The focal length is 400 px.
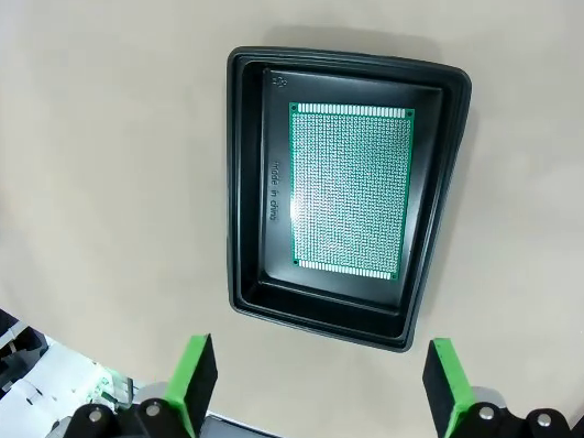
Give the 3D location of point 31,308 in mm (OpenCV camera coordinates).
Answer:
(-375, 123, 472)

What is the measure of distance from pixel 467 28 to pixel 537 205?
0.12 m

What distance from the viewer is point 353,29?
22.0cm

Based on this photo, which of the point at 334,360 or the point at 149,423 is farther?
the point at 334,360

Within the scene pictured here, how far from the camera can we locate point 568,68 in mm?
183

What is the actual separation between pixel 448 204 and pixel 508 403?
0.20 metres

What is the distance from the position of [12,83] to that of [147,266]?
25.0 cm

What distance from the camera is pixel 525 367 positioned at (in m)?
0.27

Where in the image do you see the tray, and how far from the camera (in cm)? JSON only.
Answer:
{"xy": [341, 193], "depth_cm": 26.1}

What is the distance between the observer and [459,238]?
9.75 inches

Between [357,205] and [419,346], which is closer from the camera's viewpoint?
[357,205]

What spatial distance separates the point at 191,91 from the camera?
10.62 inches

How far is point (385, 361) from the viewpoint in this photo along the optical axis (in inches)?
12.01

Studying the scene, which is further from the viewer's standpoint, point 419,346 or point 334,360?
point 334,360

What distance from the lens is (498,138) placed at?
0.706 feet

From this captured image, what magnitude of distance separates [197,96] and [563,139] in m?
0.25

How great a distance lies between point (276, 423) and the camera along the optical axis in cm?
38.2

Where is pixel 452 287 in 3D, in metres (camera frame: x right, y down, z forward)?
(0.113, 0.048, 0.262)
